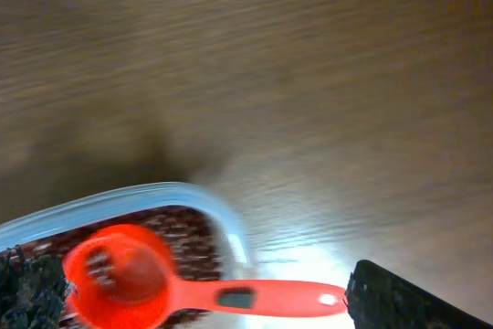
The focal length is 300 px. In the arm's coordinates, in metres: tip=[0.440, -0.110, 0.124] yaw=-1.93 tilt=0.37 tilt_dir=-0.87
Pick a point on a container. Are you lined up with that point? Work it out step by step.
Container: at (113, 204)
Where the gripper would land: (184, 204)
Offset right in the image ≈ -0.038 m
Offset up in the image ≈ 0.009 m
Image right, in the arm's axes = (cos(yaw), sin(yaw)) = (cos(-1.93), sin(-1.93)) = (-0.352, -0.936)
Image up, in the arm's axes = (-sin(yaw), cos(yaw)) = (0.936, -0.352)
Move = offset right * image right + offset up * image up = -0.038 * (-0.352, -0.936) + 0.009 * (0.936, -0.352) = (0.022, 0.032) m
New position = tip + move = (0.440, -0.110) + (0.022, 0.032) = (0.462, -0.078) m
Length of the move = sqrt(0.022^2 + 0.032^2) = 0.039 m
Lined up (within 0.02 m)? 0.039 >= 0.02, so no
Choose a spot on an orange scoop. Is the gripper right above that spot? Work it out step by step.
Orange scoop: at (152, 292)
Where the gripper would land: (184, 204)
Offset right in the image ≈ -0.020 m
Offset up in the image ≈ -0.045 m
Image right, in the arm's axes = (cos(yaw), sin(yaw)) = (cos(-1.93), sin(-1.93)) = (-0.352, -0.936)
Image up, in the arm's axes = (-sin(yaw), cos(yaw)) = (0.936, -0.352)
Move = offset right * image right + offset up * image up = -0.020 * (-0.352, -0.936) + (-0.045) * (0.936, -0.352) = (-0.035, 0.035) m
New position = tip + move = (0.440, -0.110) + (-0.035, 0.035) = (0.405, -0.075) m
Length of the move = sqrt((-0.035)^2 + 0.035^2) = 0.049 m
Lined up (within 0.02 m)? 0.049 >= 0.02, so no
